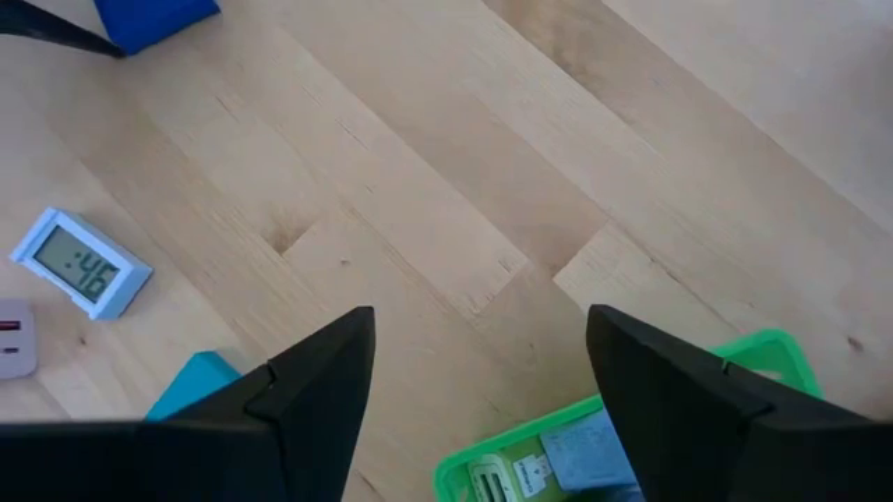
Operator: How long is the small white clock in reality? In m, please.
Robot: around 0.066 m
Operator: For this image, determine the depth of the small white clock. In m, please.
Robot: around 0.244 m
Operator: Could you estimate how far the green basket is from the camera? In m, please.
Robot: around 0.181 m
Operator: For a 0.06 m opening, is the small white clock narrow enough? Return a boolean.
Robot: true
